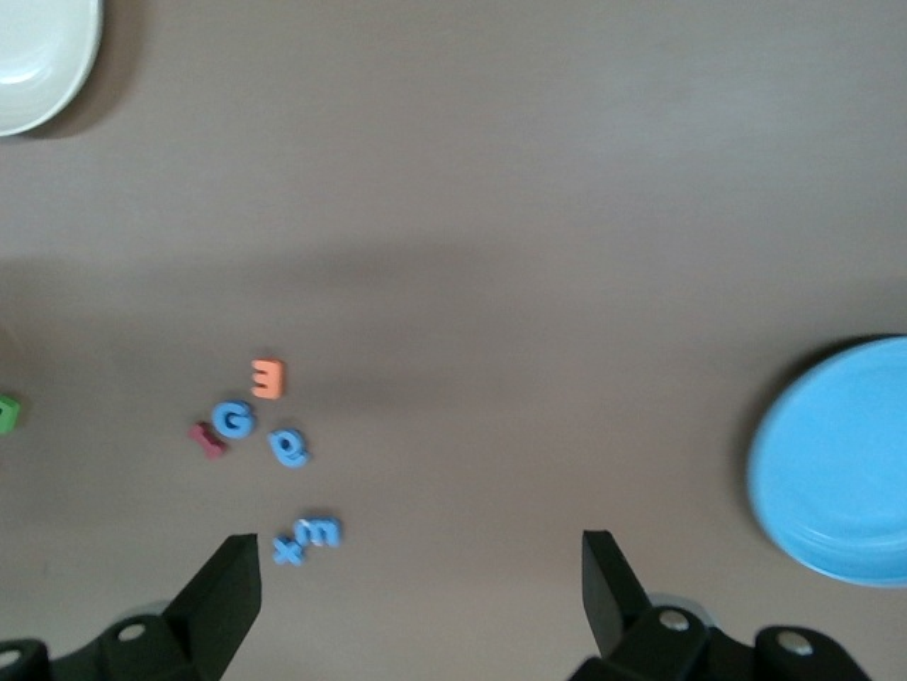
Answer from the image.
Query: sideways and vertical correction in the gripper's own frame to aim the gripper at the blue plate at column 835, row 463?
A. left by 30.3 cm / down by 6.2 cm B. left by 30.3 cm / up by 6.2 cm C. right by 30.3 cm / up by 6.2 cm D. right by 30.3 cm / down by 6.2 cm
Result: D.
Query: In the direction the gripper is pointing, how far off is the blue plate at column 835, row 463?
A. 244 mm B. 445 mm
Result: A.
